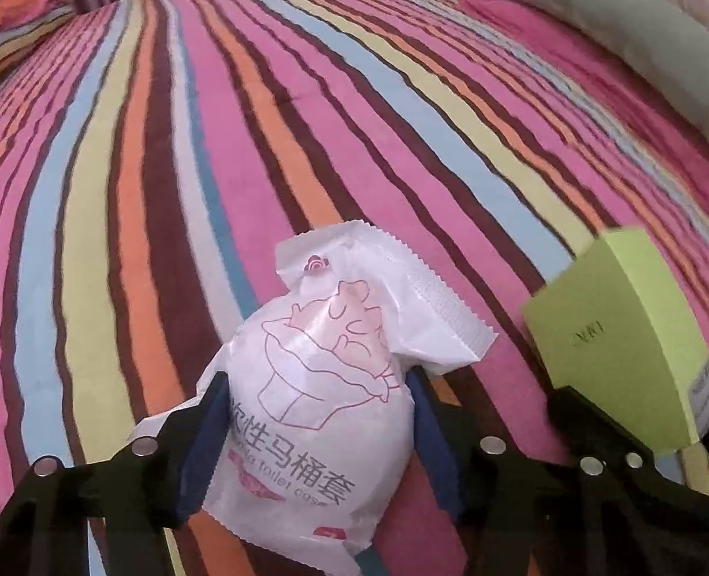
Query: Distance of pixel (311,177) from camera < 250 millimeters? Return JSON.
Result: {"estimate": true}
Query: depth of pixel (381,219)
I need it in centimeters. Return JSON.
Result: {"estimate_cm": 17.7}
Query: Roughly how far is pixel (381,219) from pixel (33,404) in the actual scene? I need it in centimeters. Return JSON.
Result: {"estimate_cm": 19.7}
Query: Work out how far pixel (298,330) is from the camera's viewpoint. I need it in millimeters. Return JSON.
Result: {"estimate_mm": 102}
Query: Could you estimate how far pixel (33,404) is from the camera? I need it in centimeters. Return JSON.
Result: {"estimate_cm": 10.7}
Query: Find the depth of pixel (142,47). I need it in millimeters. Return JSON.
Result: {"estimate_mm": 313}
